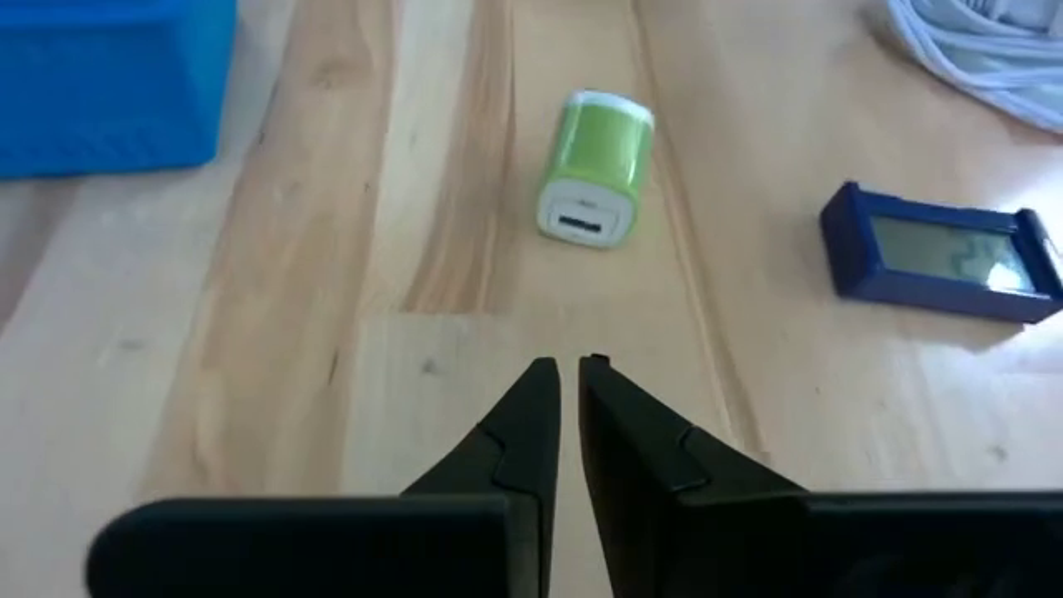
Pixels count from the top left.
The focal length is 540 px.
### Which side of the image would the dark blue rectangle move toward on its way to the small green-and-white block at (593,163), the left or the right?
left

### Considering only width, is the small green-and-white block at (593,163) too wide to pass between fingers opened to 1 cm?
yes

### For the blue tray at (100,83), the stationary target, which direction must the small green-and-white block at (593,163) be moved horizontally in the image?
left

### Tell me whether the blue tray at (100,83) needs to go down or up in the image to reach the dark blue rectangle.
down

